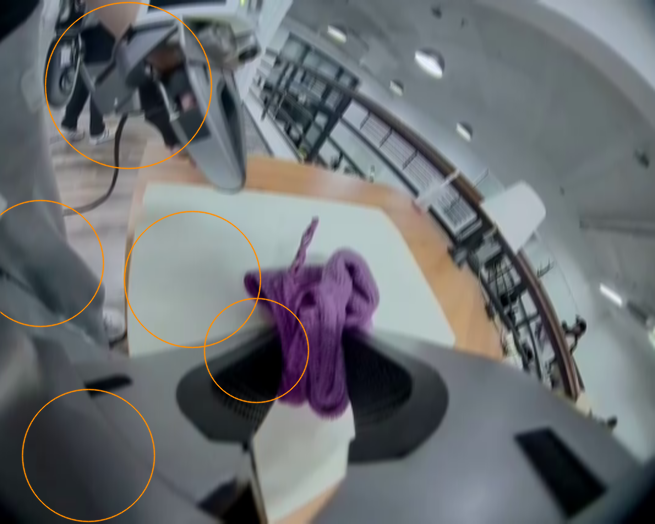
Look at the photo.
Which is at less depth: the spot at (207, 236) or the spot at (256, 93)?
the spot at (207, 236)

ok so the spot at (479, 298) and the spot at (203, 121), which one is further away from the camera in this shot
the spot at (479, 298)

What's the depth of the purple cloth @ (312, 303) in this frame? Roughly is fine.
11 centimeters

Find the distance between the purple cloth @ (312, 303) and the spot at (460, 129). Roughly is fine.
609 centimeters

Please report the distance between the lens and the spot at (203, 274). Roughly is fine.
11 centimeters

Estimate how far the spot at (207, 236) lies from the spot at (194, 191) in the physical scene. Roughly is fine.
5 centimeters

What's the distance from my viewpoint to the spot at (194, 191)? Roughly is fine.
12 centimeters

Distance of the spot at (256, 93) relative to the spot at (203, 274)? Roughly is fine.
377 centimeters

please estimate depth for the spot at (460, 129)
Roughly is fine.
360 centimeters

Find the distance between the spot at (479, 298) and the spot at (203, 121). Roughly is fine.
87 centimeters

